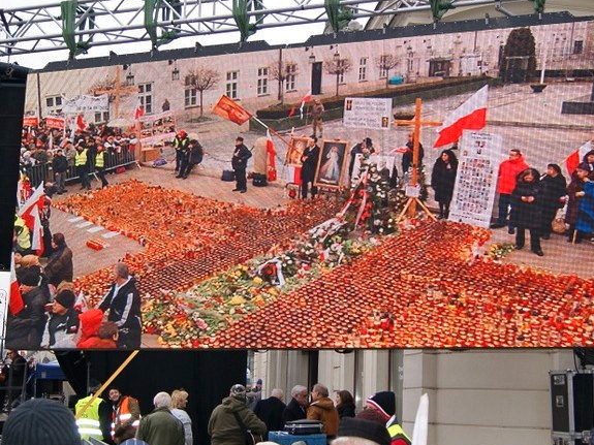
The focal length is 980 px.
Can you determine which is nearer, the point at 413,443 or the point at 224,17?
the point at 413,443

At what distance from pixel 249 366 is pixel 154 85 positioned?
24.5 metres

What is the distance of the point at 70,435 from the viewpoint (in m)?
2.59

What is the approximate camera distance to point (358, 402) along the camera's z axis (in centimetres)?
1692

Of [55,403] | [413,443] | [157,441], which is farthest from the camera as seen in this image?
[157,441]

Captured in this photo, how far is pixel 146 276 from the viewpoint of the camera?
11484mm

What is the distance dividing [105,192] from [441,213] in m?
4.12

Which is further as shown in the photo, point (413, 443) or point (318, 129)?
point (318, 129)

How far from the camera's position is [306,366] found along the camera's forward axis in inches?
944

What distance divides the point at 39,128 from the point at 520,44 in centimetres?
588

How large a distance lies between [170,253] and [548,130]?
4.48 meters

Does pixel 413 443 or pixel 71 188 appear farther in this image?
pixel 71 188

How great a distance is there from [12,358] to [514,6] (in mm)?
13283

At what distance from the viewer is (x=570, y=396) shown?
9615 millimetres

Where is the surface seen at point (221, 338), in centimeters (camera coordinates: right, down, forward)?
(-83, 128, 1090)

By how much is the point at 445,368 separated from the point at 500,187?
2.45 m

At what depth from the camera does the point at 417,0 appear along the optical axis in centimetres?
1216

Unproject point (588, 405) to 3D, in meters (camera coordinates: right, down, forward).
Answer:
(2.86, 1.80, 9.56)

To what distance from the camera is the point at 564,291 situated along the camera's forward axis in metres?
9.99

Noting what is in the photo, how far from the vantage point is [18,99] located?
39.7 feet

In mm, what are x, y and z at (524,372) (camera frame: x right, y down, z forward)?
(2598, 1713, 11151)

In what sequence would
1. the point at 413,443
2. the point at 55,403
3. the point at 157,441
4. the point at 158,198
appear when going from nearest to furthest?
the point at 55,403 < the point at 413,443 < the point at 157,441 < the point at 158,198

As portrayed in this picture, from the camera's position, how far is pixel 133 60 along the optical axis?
1187cm
